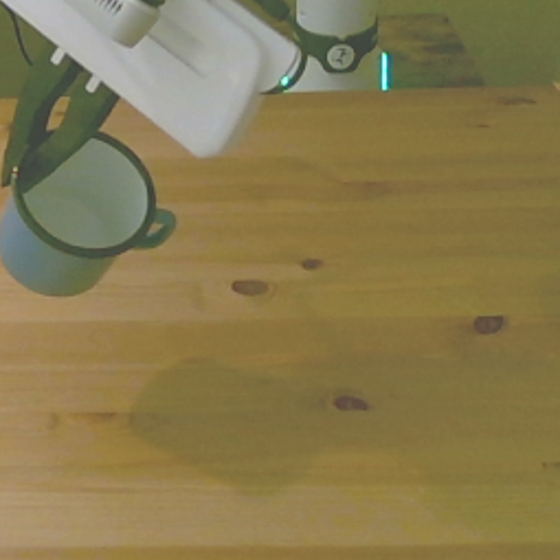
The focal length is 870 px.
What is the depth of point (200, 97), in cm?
46.8
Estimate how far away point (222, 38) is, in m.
0.460
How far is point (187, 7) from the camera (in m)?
0.465
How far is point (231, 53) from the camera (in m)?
0.459
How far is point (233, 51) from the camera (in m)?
0.458
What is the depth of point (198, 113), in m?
0.470
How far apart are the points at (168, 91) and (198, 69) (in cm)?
2.2
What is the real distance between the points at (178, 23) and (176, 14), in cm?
0.5
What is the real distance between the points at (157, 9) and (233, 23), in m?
0.046
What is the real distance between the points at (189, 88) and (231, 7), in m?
0.049
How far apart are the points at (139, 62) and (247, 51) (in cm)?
6.3
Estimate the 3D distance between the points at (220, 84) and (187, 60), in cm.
2.3
